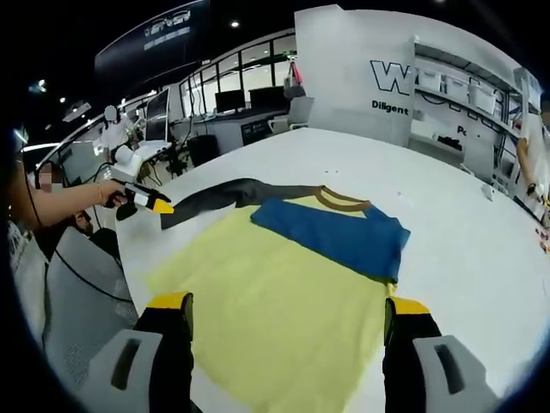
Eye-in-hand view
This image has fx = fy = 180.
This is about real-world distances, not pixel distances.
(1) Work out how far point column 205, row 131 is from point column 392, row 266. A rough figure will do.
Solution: 284 cm
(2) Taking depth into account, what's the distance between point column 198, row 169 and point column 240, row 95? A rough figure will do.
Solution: 263 cm
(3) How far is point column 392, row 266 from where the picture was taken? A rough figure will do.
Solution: 24 cm
